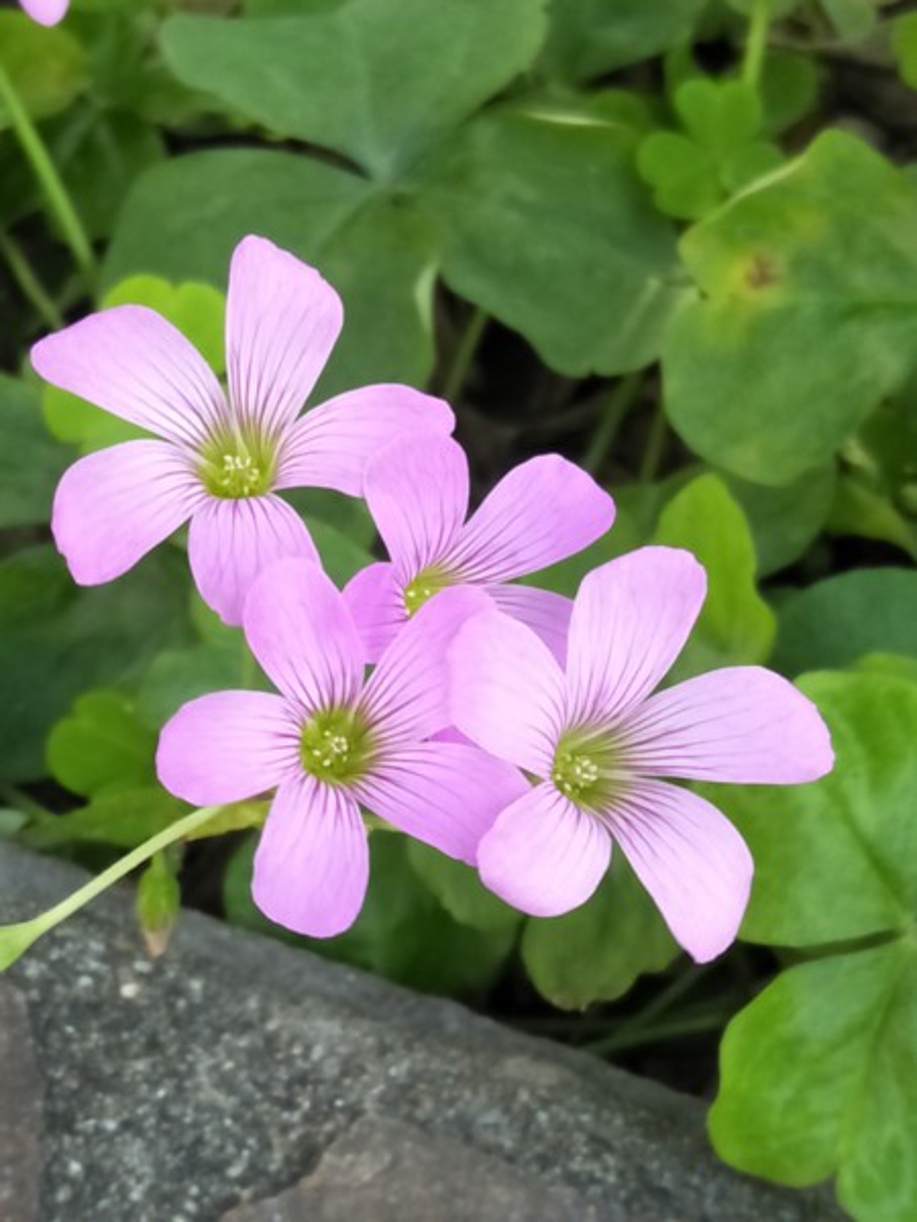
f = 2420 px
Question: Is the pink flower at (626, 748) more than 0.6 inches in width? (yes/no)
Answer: Yes

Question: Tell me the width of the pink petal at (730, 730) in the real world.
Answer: Around 0.3 inches across.

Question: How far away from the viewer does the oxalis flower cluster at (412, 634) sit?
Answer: Roughly 6.1 inches.

